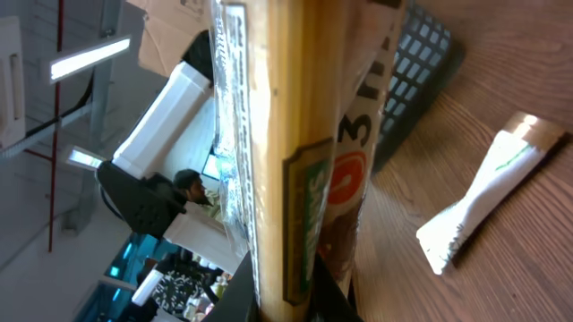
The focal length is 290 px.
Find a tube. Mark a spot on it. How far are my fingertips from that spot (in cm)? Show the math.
Where the fingertips would meet: pixel (283, 266), depth ≈ 9.5 cm
Tube: pixel (530, 134), depth ≈ 30.0 cm
Ahead = object depth - fingertip depth = 30.0 - 9.5 = 20.5 cm
Right of the fingertips ≈ 25.7 cm
Down from the fingertips ≈ -6.1 cm
Total distance = sqrt(ahead^2 + right^2 + down^2) = sqrt(20.5^2 + 25.7^2 + (-6.1)^2) = 33.4 cm
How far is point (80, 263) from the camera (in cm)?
449.0
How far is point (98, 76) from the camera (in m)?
3.939
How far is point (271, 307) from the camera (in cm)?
7.0
